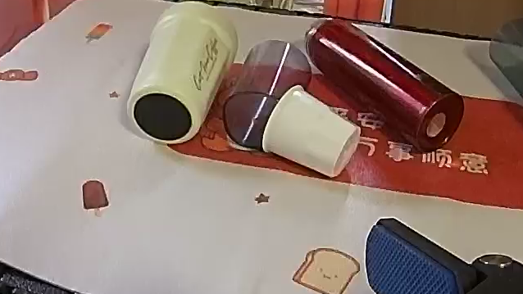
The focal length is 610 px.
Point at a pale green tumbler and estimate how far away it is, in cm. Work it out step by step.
Location: (181, 71)
Edges: (144, 55), (218, 90)
Apparent span = sqrt((218 - 144)**2 + (90 - 55)**2) = 82 px
Real span ~ 7.3 cm
Depth = focal length * real span / apparent span = 610 * 7.3 / 82 = 54.3 cm
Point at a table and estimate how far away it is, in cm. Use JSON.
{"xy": [177, 246], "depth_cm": 44.0}
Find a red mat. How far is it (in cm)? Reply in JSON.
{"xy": [415, 164], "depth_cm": 50.4}
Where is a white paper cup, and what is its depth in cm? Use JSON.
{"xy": [310, 131], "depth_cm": 48.7}
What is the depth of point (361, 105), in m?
0.58
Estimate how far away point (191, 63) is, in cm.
54.4
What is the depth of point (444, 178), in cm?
48.3
